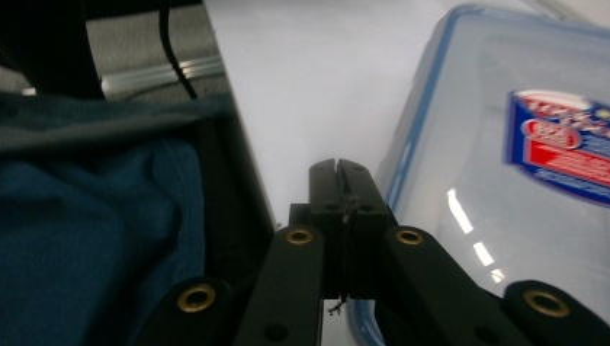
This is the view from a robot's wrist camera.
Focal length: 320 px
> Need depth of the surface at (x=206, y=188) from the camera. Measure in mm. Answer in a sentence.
Looking through the camera, the surface at (x=206, y=188) is about 228 mm away.
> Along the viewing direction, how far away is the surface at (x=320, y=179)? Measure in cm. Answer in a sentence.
The z-distance from the camera to the surface at (x=320, y=179) is 9.8 cm.
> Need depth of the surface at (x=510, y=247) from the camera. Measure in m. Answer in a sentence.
Along the camera's viewing axis, the surface at (x=510, y=247) is 0.169 m out.
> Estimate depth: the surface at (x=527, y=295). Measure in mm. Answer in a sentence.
The surface at (x=527, y=295) lies at roughly 57 mm from the camera.
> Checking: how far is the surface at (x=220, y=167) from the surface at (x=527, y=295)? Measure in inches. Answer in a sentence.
The Euclidean distance from the surface at (x=220, y=167) to the surface at (x=527, y=295) measures 8.2 in.
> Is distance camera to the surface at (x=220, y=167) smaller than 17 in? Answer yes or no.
Yes
